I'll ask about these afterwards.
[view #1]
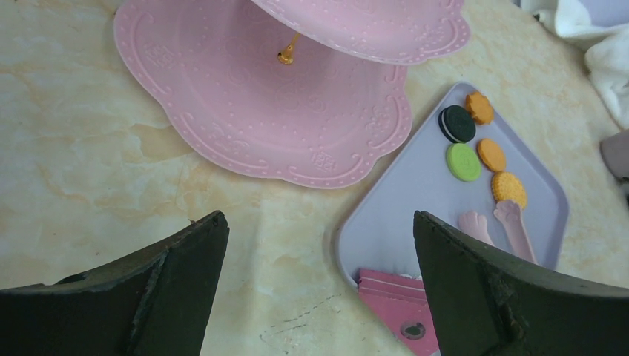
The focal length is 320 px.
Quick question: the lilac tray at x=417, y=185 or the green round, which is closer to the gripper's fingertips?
The lilac tray
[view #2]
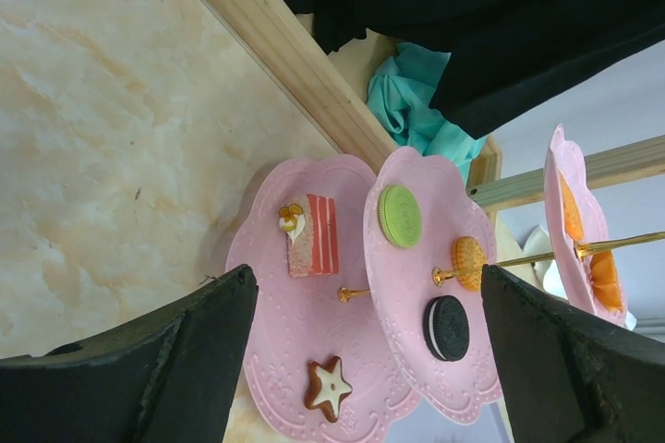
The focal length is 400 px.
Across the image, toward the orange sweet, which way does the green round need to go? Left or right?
Right
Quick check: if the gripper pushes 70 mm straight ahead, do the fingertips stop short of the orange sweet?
No
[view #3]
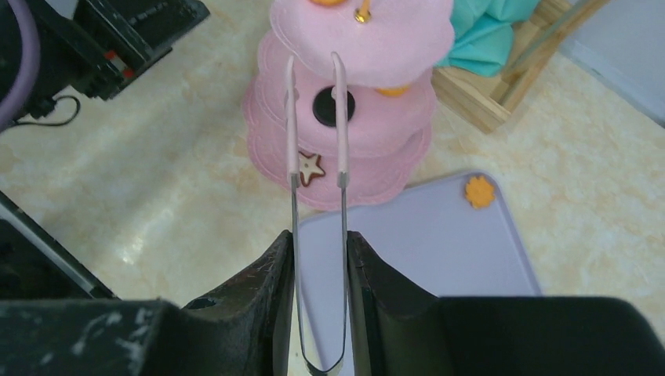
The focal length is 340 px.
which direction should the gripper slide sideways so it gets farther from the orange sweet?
Left
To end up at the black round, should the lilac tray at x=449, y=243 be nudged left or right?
Left
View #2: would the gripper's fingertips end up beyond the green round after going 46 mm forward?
No
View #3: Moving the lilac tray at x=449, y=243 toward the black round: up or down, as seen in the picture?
Up
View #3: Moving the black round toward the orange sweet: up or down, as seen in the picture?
Down
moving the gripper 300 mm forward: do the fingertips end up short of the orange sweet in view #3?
No
